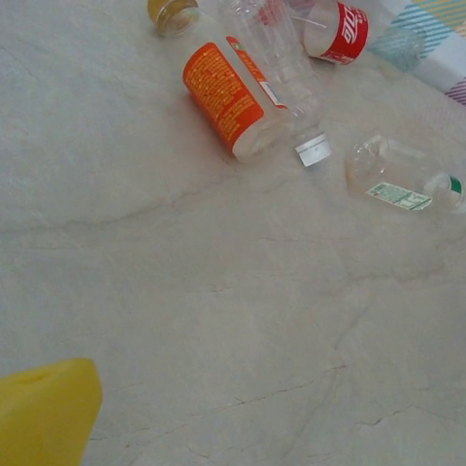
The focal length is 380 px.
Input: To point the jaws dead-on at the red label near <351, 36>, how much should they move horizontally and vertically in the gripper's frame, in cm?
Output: right by 7.3 centimetres / up by 8.5 centimetres
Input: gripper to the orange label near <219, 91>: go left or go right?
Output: left
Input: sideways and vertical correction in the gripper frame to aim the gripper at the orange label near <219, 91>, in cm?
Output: left by 5.2 centimetres / up by 4.3 centimetres
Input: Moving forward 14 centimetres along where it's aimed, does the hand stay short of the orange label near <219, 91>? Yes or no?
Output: yes
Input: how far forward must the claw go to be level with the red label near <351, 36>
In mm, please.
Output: 409 millimetres
